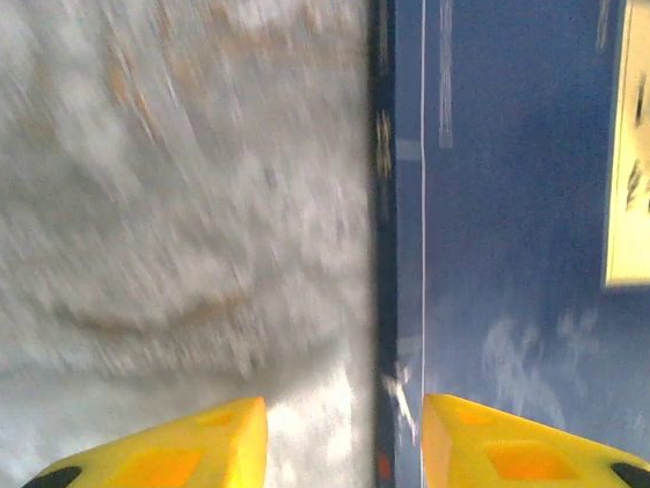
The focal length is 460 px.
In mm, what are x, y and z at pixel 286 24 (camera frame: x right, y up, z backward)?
(-9, 52, -108)

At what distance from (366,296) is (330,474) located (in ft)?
0.158

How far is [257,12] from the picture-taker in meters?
0.104

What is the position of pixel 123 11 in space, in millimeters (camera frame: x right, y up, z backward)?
(-40, 46, -91)

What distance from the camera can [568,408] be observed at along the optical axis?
148mm

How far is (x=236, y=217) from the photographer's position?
0.342 feet

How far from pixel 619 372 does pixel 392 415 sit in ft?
0.297

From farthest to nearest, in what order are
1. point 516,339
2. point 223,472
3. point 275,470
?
point 516,339, point 275,470, point 223,472

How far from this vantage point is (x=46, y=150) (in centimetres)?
8.6

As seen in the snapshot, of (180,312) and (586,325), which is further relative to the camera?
(586,325)

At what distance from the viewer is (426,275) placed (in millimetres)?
123

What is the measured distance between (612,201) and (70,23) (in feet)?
0.518

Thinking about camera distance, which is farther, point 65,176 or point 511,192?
point 511,192

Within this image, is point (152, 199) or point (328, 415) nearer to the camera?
point (152, 199)

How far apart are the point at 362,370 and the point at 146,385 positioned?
0.055m

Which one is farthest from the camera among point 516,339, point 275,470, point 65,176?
point 516,339

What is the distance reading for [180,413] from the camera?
10.0cm

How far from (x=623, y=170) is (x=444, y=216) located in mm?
73

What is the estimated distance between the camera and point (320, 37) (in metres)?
0.112

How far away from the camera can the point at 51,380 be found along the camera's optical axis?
3.47 inches

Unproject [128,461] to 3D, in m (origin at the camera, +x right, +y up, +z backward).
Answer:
(-0.029, -0.032, -0.067)

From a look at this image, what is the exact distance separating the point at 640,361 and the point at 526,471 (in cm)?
12.1

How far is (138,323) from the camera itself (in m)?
0.095
